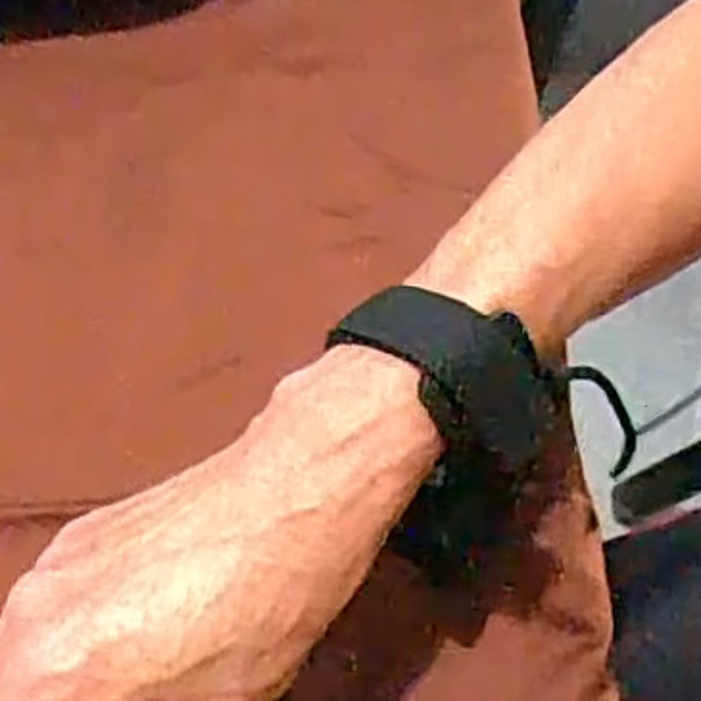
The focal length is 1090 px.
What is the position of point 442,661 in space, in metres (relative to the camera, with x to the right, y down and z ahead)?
(0.029, 0.098, 0.360)

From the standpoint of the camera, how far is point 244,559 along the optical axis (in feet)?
0.89

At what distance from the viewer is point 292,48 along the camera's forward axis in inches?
17.36

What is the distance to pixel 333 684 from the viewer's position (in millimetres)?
354

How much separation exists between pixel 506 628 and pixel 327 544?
11.1 cm

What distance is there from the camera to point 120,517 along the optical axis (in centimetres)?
29.5

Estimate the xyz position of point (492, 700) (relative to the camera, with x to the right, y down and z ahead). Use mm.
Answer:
(44, 108, 355)

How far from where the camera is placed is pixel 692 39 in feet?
1.05

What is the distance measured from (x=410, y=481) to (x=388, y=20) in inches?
9.39

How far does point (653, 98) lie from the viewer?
12.34 inches

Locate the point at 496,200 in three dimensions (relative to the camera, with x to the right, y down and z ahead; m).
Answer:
(0.042, -0.044, 0.313)

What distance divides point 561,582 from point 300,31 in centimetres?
23.7

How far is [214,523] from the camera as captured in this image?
277 mm

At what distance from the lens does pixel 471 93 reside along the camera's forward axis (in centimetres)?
45.5

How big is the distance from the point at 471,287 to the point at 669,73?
3.53 inches

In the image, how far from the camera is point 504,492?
1.236 feet
